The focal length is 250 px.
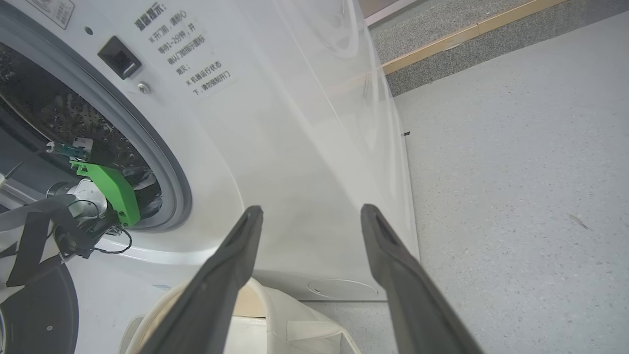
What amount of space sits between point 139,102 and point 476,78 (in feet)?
2.83

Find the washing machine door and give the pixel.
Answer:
[37,317]

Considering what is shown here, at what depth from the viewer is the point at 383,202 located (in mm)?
288

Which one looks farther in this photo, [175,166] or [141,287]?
[141,287]

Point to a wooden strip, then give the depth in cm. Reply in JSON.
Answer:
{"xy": [469, 35], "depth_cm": 70.9}

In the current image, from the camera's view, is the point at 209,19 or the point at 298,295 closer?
the point at 209,19

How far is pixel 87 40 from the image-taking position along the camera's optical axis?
152 mm

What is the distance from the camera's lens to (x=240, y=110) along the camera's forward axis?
6.13 inches

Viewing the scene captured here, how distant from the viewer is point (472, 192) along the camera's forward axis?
50.9 centimetres

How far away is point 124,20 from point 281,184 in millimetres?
143

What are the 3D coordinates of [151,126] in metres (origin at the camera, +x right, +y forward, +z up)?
(-0.141, 0.208, 0.043)

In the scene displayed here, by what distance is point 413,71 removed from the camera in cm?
75.4

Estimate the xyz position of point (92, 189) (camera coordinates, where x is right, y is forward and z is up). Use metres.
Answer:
(-0.279, 0.299, -0.016)

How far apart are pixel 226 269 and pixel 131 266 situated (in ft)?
1.81

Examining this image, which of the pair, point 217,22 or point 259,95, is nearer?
point 217,22

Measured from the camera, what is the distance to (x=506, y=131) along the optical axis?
0.57 metres

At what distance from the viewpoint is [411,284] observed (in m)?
0.07

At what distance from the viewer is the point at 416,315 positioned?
0.200 feet

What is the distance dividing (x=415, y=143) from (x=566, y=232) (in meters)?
0.35
